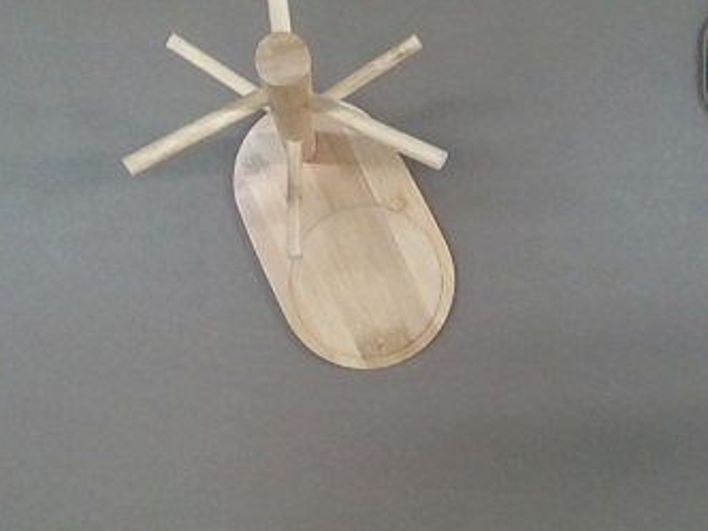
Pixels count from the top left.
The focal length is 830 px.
Distance of the point at (632, 20) from the lens?
A) 66 centimetres B) 43 centimetres
Answer: A
At what distance from the camera does the point at (461, 207) appear?
A) 66 centimetres B) 112 centimetres
Answer: A
Taking depth into account, what's the distance between the point at (508, 86) and the point at (589, 92)?
A) 7 centimetres B) 14 centimetres
Answer: A
Estimate the distance between the camera and the point at (508, 86).
A) 689 centimetres B) 66 centimetres C) 315 centimetres D) 144 centimetres
Answer: B
I'd like the distance from the camera to the point at (1, 369).
A) 114 centimetres B) 64 centimetres
Answer: B
does the point at (436, 248) sit further than 40 centimetres away from the lens
A) Yes B) No
Answer: A
